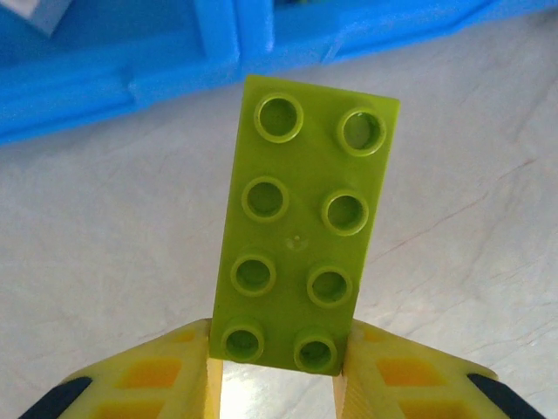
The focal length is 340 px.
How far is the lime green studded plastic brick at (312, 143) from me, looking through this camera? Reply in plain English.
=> 7.4 cm, roughly.
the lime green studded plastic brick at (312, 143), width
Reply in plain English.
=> Looks like 3.3 cm.
